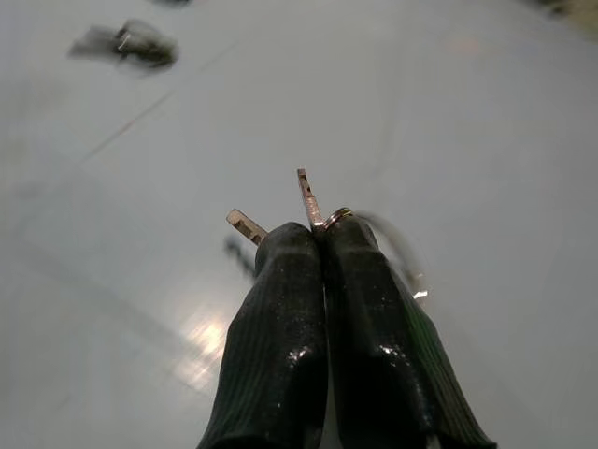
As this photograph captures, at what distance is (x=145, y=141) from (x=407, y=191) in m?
0.11

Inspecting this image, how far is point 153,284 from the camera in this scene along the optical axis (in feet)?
0.35

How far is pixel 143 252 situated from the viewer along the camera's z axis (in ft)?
0.37

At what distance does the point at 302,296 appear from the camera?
2.57 inches

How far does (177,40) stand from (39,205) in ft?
0.44

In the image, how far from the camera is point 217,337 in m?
0.10

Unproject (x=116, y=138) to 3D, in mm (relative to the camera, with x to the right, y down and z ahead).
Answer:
(-69, -29, 144)

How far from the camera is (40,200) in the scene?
0.12 metres

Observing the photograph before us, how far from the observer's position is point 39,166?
126 mm

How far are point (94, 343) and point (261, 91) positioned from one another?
14.5 centimetres

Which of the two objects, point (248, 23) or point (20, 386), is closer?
point (20, 386)

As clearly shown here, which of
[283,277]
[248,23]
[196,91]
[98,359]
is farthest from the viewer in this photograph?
[248,23]

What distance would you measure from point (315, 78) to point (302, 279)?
0.587ft

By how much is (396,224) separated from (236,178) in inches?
2.48

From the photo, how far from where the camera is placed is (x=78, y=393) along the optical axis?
0.08m

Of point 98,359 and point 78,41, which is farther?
point 78,41

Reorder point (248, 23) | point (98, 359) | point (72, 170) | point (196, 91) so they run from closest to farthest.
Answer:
point (98, 359)
point (72, 170)
point (196, 91)
point (248, 23)

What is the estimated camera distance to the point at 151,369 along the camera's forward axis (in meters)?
0.09

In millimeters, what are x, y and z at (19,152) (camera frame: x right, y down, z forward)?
(-94, -22, 128)

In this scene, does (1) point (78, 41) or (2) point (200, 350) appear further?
(1) point (78, 41)

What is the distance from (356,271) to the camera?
0.07 m

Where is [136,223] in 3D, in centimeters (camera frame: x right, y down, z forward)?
(-5.0, 0.2, 11.8)

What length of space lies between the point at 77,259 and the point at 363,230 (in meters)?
0.08
